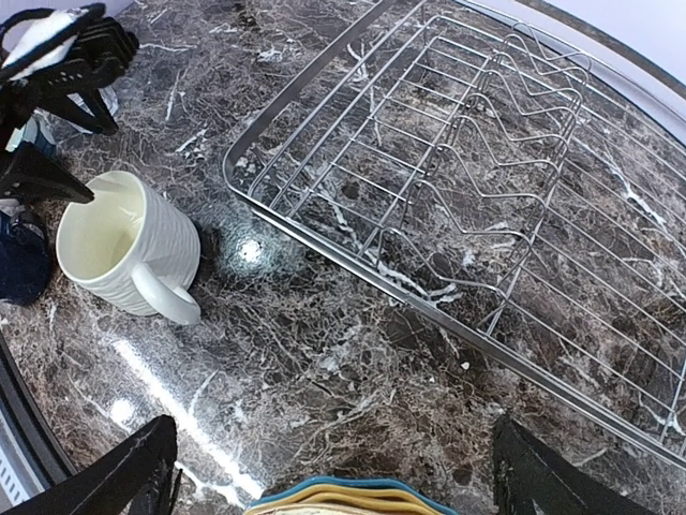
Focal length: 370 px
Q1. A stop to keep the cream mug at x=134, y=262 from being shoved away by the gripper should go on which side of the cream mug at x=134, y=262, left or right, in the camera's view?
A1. left

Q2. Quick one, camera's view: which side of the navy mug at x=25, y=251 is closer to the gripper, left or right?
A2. right

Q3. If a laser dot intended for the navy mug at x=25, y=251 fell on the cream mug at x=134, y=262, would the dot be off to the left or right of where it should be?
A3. right

